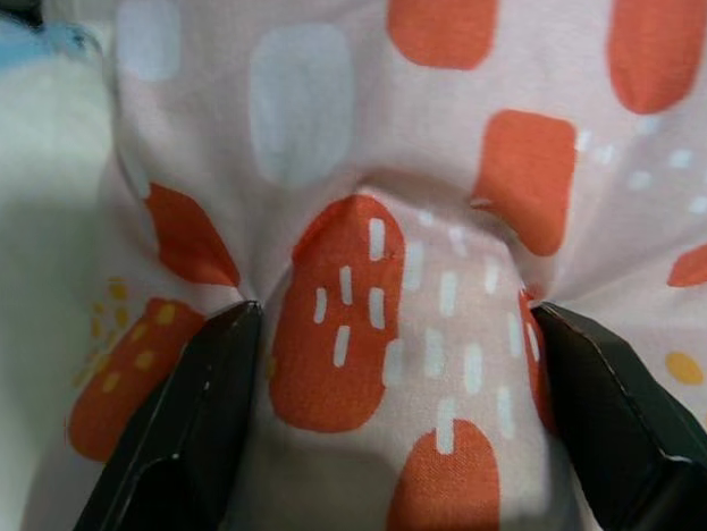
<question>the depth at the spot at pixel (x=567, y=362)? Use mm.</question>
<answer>The spot at pixel (x=567, y=362) sits about 90 millimetres away.</answer>
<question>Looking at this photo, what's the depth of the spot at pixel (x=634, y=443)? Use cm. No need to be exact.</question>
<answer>About 7 centimetres from the camera.</answer>
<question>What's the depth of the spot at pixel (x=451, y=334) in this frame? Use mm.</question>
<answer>It's about 83 millimetres away.</answer>
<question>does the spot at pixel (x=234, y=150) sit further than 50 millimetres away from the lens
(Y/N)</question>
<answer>Y</answer>
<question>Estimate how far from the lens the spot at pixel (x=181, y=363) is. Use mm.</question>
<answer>Roughly 79 millimetres from the viewpoint.</answer>
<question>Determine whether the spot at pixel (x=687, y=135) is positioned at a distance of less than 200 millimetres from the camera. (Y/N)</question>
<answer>Y</answer>
